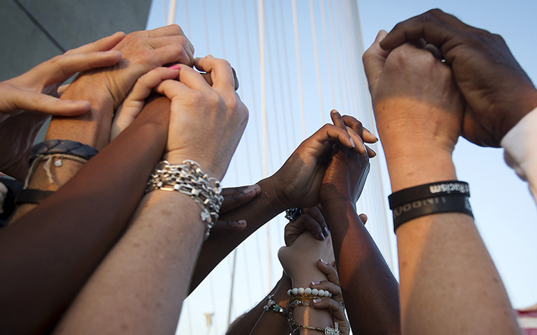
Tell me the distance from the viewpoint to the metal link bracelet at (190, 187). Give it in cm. 39.1
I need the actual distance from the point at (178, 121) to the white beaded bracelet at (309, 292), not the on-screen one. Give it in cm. 37.8
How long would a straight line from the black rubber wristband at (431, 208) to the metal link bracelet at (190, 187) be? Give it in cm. 18.3
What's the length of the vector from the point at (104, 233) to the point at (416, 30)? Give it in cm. 31.5
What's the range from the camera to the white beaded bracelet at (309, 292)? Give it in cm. 71.4
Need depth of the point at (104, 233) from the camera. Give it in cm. 35.3
